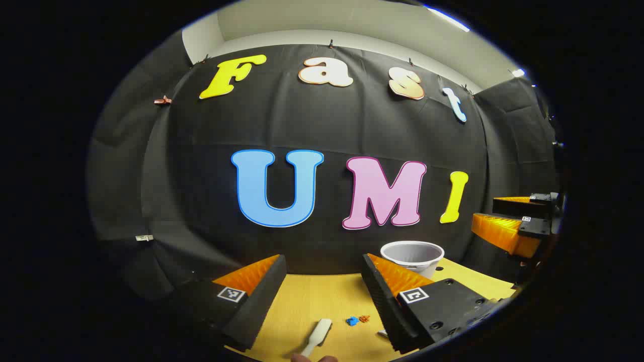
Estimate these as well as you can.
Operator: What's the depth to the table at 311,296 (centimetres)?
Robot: about 41.1 centimetres
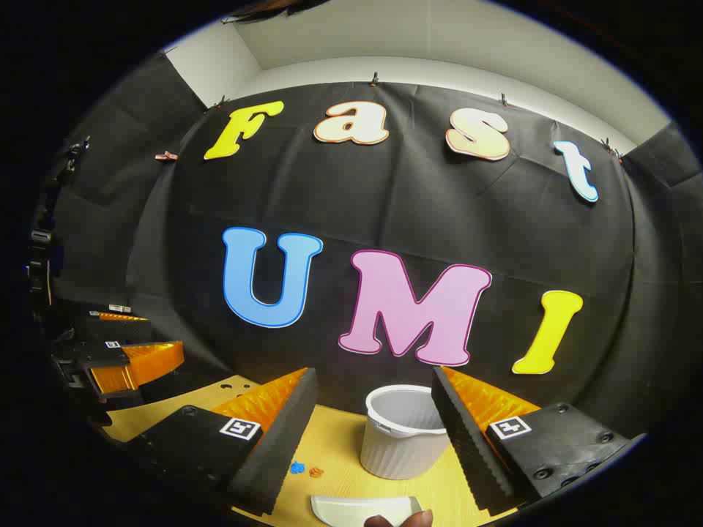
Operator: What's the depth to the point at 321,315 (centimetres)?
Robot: about 63.7 centimetres
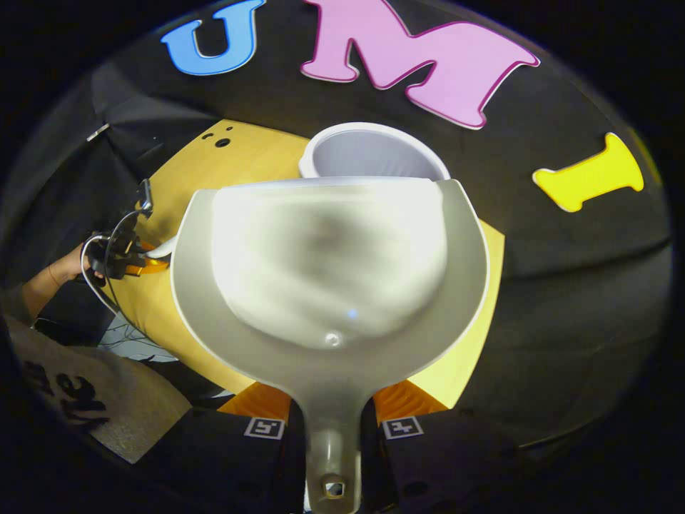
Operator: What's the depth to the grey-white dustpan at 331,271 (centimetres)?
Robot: about 16.1 centimetres
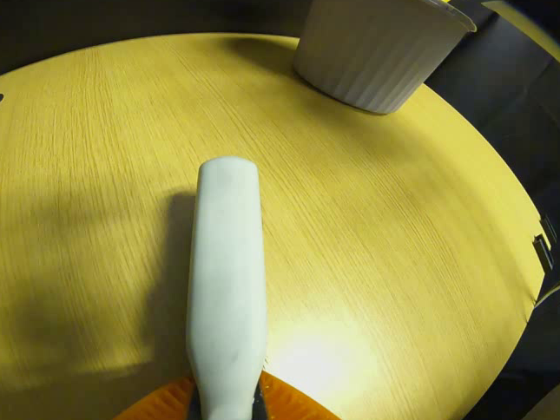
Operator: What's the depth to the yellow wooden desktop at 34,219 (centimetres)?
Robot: about 10.5 centimetres
